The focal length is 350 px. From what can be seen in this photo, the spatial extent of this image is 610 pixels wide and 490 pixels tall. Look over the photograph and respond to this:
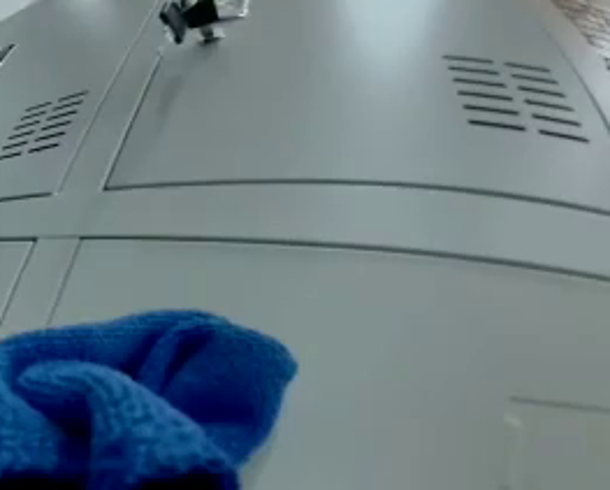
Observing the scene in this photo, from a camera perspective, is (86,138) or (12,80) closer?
(86,138)

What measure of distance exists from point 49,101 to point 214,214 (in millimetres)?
199

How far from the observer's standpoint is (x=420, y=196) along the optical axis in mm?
151

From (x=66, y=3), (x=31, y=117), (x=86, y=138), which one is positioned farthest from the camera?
(x=66, y=3)

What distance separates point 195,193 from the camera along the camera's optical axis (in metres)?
0.154

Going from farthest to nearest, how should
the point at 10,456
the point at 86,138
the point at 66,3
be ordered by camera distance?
the point at 66,3 > the point at 86,138 > the point at 10,456

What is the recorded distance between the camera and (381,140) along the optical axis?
0.169m

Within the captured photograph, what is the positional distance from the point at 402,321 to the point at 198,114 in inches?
5.68

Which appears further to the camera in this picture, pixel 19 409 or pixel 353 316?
pixel 353 316

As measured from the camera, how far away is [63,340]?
7.5 centimetres

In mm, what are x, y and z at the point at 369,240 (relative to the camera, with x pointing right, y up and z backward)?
(24, 2, -140)

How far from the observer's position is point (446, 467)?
9.9 cm

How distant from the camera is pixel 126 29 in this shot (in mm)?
270

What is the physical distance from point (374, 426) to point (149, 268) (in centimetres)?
10.0

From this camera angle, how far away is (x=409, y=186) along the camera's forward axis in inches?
6.11

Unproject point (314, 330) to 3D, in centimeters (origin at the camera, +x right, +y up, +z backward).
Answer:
(0.4, -2.8, -12.0)

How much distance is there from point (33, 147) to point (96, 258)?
0.418ft

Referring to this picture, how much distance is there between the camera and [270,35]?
0.753 feet

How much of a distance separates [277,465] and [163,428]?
5.4 cm

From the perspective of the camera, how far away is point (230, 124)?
18.0 cm

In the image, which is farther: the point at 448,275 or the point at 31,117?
the point at 31,117

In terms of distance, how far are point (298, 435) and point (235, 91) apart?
175 millimetres

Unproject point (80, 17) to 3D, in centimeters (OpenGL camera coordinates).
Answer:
(-22.1, 27.5, -31.8)
